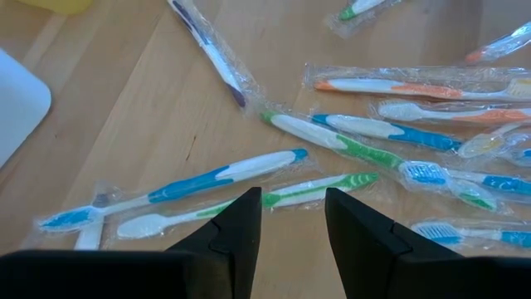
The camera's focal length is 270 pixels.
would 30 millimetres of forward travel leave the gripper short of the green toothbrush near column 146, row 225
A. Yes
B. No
A
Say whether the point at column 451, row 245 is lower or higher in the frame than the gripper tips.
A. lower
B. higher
A
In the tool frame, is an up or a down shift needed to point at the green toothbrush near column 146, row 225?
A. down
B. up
A
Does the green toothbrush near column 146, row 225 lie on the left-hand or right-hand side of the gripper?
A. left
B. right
A
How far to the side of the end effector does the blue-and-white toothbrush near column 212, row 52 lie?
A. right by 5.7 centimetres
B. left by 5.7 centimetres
B
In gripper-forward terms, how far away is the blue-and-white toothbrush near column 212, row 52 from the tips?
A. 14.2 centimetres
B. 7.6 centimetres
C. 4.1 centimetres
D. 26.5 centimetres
A
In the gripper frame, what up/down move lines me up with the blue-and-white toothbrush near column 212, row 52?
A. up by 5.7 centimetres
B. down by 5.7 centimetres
A
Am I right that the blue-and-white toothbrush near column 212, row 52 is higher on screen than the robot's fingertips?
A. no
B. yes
B
